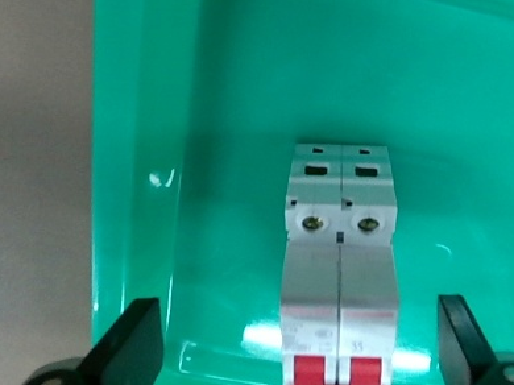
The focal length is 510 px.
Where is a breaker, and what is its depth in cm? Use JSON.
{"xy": [339, 299], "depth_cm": 15.3}
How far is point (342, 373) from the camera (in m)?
0.16
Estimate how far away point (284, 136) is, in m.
0.20
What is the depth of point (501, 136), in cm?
19.7
